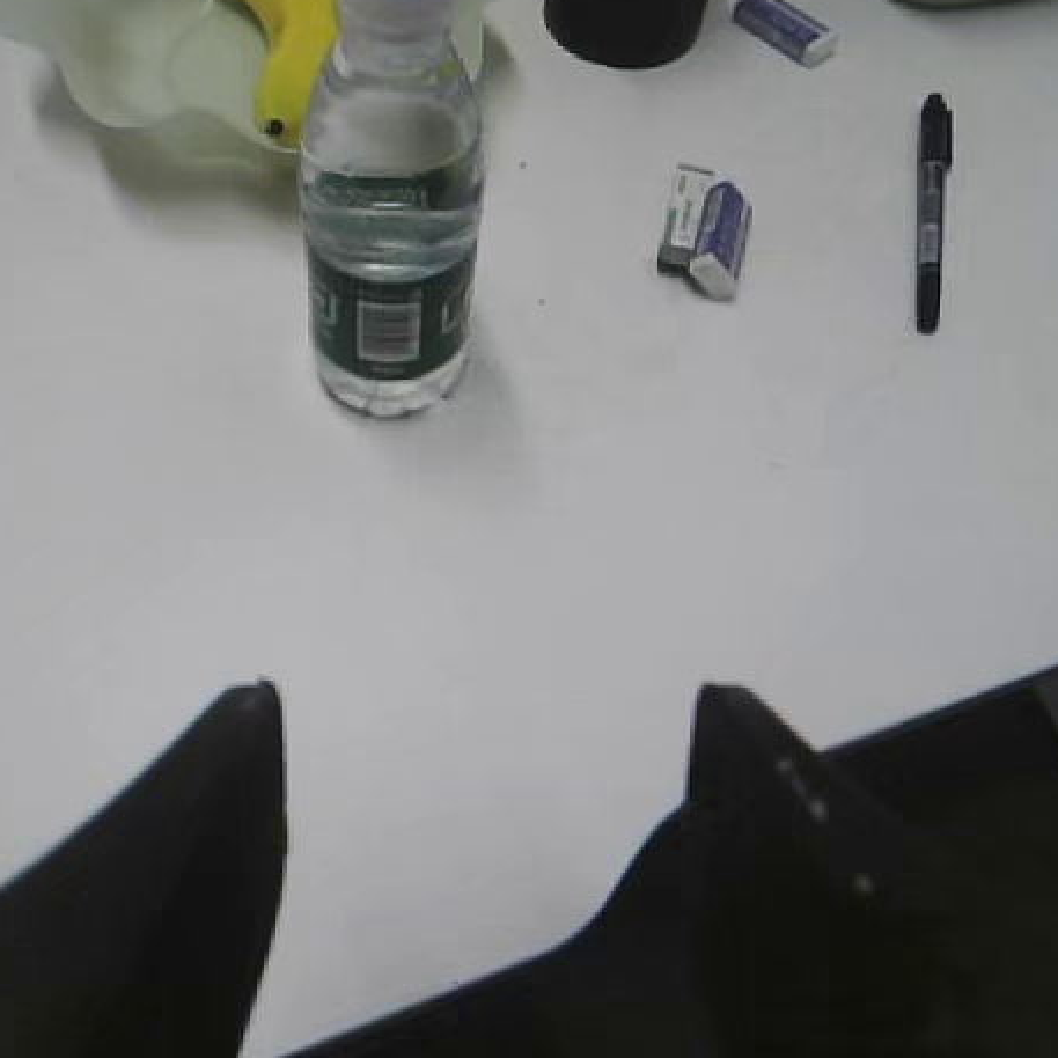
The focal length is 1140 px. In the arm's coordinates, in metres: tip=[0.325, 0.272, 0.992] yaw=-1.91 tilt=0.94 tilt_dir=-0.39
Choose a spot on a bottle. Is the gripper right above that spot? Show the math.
Bottle: pixel (390, 190)
Spot straight below the gripper: (408, 1038)
Gap right in the image ~ -0.016 m
Gap up in the image ~ 0.208 m
Image right, in the arm's axes = (cos(yaw), sin(yaw)) = (cos(-1.91), sin(-1.91)) = (-0.333, -0.943)
Image up, in the arm's axes = (-sin(yaw), cos(yaw)) = (0.943, -0.333)
Move = gap right * image right + gap up * image up = -0.016 * (-0.333, -0.943) + 0.208 * (0.943, -0.333) = (0.201, -0.054) m
Goal = tip + move = (0.325, 0.272) + (0.201, -0.054) = (0.526, 0.218) m
Length of the move = sqrt(0.201**2 + (-0.054)**2) = 0.208 m
Lined up (within 0.02 m)? 0.208 >= 0.02, so no
